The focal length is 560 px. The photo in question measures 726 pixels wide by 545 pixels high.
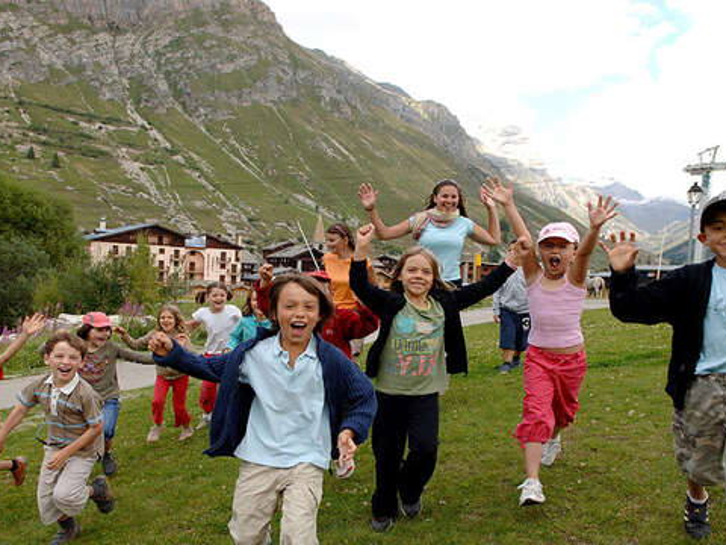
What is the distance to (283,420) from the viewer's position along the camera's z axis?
3.92m

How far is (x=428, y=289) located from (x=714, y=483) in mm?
2632

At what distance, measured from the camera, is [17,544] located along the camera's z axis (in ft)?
18.6

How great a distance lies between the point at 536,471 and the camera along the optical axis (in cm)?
490

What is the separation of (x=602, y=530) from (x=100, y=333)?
241 inches

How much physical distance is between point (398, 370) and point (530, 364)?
4.46ft

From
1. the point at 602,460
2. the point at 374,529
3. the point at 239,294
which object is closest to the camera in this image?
the point at 374,529

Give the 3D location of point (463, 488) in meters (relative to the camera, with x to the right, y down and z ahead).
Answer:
(1.06, 2.29, 6.01)

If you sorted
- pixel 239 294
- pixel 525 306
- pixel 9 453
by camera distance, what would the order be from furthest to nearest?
pixel 239 294, pixel 525 306, pixel 9 453

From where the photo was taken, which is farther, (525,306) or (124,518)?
(525,306)

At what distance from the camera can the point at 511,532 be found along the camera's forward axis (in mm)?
4974

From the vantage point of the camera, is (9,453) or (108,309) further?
(108,309)

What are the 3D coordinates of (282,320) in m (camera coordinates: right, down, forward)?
(-0.59, 0.35, 4.07)

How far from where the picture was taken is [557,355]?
17.9 feet

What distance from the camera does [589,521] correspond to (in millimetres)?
5028

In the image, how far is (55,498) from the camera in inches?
209

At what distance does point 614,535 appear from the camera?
15.7 feet

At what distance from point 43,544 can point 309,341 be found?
3.94 m

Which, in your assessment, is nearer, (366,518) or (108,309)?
(366,518)

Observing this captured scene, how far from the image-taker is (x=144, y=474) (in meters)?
7.47

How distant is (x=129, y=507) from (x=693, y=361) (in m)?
5.86

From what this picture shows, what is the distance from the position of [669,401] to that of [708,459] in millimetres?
4678

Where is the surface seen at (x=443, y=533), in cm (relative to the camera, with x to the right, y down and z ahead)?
(72, 233, 505)
